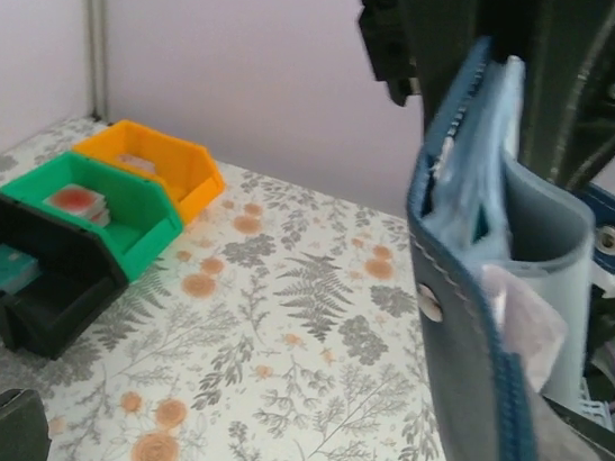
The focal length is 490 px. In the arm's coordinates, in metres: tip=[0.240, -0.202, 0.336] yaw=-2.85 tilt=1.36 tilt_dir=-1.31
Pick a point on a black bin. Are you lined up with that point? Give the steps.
Black bin: at (29, 314)
Spot straight below the gripper: below the picture
Error right in the picture ≈ -0.182 m
Error up in the picture ≈ 0.253 m
Picture right, in the arm's axes = (cos(yaw), sin(yaw)) = (cos(-2.85), sin(-2.85)) = (-0.958, -0.287)
Picture up, in the arm's axes = (-sin(yaw), cos(yaw)) = (0.287, -0.958)
Move = error right × picture right + error up × picture up = -0.182 × (-0.958, -0.287) + 0.253 × (0.287, -0.958) = (0.247, -0.190) m
Target = tip + move = (0.240, -0.202) + (0.247, -0.190) = (0.487, -0.392) m
Distance to move = √(0.247² + (-0.190)²) = 0.312 m
Lined up (within 0.02 m)? 0.312 ≥ 0.02, so no
